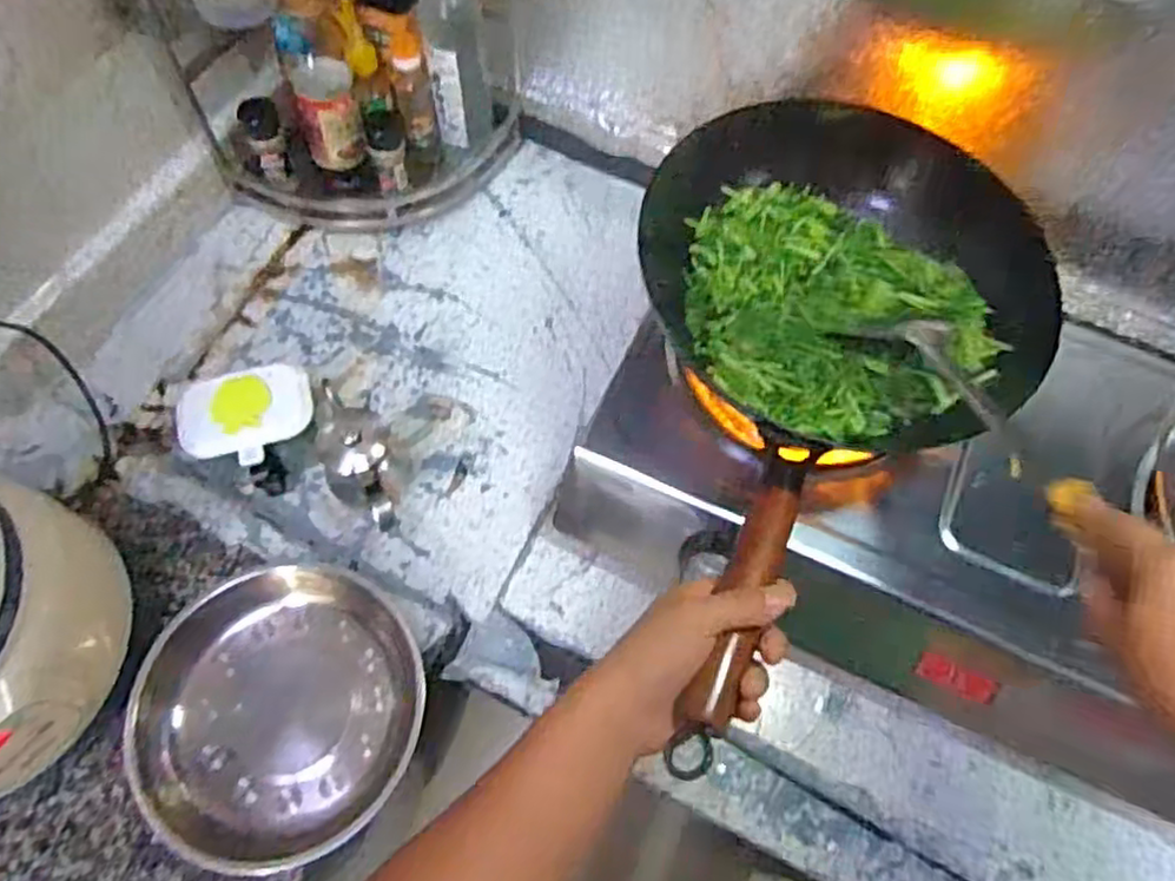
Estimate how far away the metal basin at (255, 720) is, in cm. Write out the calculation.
Edges: (271, 565), (269, 876)
Real span ≈ 25.3 cm
Apparent span = sqrt((271 - 269)^2 + (876 - 565)^2) = 311 px
Focal length ≈ 790 px
Distance = focal length * real span / apparent span = 790 * 25.3 / 311 = 64.3 cm
